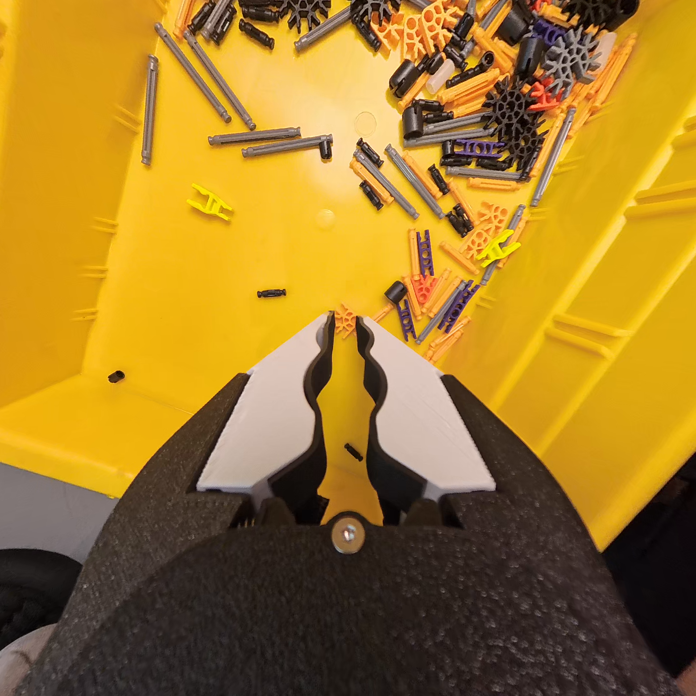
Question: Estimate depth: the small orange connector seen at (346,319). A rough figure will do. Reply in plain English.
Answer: The distance from the camera to the small orange connector seen at (346,319) is 0.16 m.

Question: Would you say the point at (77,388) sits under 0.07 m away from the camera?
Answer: nope

